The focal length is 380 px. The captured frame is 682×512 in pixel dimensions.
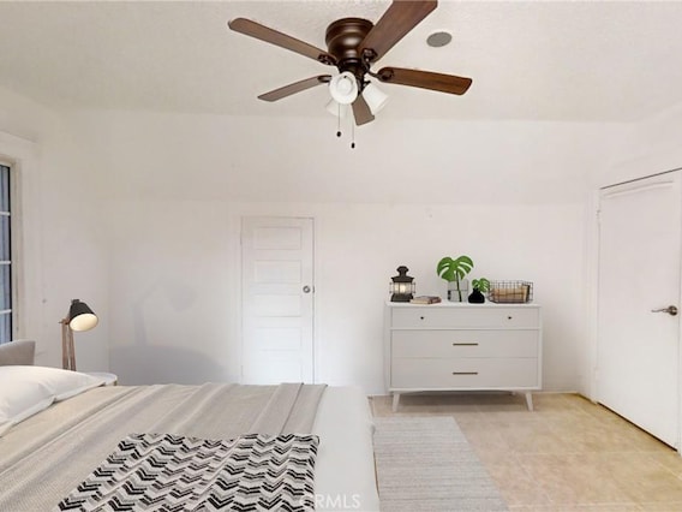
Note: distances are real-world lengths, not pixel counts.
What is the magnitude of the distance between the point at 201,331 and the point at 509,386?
2835mm

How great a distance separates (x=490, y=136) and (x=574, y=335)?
2.11 meters

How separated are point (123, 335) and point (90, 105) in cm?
206

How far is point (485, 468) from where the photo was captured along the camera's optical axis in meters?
2.39

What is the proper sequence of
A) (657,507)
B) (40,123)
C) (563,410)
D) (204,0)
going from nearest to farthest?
(204,0), (657,507), (40,123), (563,410)

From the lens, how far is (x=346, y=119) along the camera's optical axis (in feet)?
9.63

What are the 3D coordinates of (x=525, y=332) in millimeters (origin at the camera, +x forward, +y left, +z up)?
(3209, -1561, -645)

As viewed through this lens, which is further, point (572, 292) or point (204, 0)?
point (572, 292)

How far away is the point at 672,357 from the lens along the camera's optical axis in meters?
2.60

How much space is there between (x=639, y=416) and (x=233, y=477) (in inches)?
125

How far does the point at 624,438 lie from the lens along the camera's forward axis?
9.09 ft

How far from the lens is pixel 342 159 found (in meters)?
3.25

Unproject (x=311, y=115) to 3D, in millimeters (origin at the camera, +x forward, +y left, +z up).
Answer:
(2894, 222, 1060)

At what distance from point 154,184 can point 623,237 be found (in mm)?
3994

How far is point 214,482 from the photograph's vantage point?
3.90ft

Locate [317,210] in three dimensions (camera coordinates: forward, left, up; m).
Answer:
(3.64, 0.22, 0.43)

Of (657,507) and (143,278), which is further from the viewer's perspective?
(143,278)

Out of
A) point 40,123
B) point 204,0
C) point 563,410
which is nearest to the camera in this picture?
point 204,0

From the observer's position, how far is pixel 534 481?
2249mm

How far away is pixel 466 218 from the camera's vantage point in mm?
3672

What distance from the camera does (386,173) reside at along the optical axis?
3.35 m

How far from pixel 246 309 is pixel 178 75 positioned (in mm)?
2128

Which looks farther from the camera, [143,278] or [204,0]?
[143,278]
